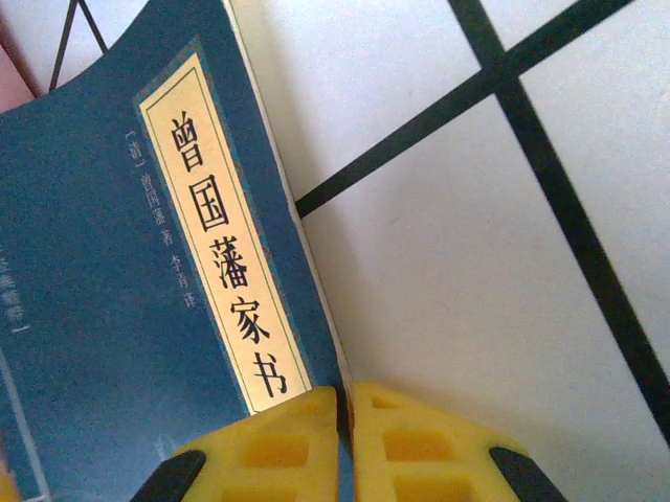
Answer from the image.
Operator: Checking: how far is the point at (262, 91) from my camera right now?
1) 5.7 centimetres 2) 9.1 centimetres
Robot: 2)
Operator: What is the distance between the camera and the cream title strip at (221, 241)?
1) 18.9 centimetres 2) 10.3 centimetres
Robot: 2)
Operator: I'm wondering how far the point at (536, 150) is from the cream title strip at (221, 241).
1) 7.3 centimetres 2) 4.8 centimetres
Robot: 1)
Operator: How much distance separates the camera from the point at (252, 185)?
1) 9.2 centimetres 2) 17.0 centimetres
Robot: 1)
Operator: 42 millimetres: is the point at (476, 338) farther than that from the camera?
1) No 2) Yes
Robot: 2)
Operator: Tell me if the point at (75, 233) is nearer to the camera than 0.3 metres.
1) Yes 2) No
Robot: 1)
